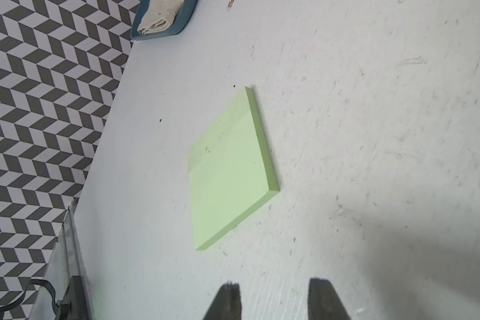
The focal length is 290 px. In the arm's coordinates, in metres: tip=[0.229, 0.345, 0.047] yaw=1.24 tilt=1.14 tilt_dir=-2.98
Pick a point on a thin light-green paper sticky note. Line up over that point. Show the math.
Thin light-green paper sticky note: at (231, 169)
Where the gripper would land: (329, 288)
Gap right in the picture ≈ -0.058 m
Gap up in the picture ≈ 0.059 m
Picture right, in the arm's axes = (cos(yaw), sin(yaw)) = (cos(1.24), sin(1.24)) = (0.325, 0.946)
Picture up, in the arm's axes = (-sin(yaw), cos(yaw)) = (-0.946, 0.325)
Move = gap right × picture right + gap up × picture up = -0.058 × (0.325, 0.946) + 0.059 × (-0.946, 0.325) = (-0.075, -0.036) m
Goal = tip + move = (0.229, 0.345) + (-0.075, -0.036) = (0.154, 0.309) m
Length of the move = √((-0.075)² + (-0.036)²) = 0.083 m
Lined up already (within 0.02 m)? 0.083 ≥ 0.02, so no
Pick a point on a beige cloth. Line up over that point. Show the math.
Beige cloth: at (164, 5)
Where the gripper would land: (329, 288)
Gap right in the picture ≈ -0.183 m
Gap up in the picture ≈ 0.280 m
Picture right, in the arm's axes = (cos(yaw), sin(yaw)) = (cos(1.24), sin(1.24)) = (0.325, 0.946)
Picture up, in the arm's axes = (-sin(yaw), cos(yaw)) = (-0.946, 0.325)
Move = gap right × picture right + gap up × picture up = -0.183 × (0.325, 0.946) + 0.280 × (-0.946, 0.325) = (-0.324, -0.082) m
Goal = tip + move = (0.229, 0.345) + (-0.324, -0.082) = (-0.095, 0.263) m
Length of the move = √((-0.324)² + (-0.082)²) = 0.334 m
Lined up already (within 0.02 m)? 0.334 ≥ 0.02, so no
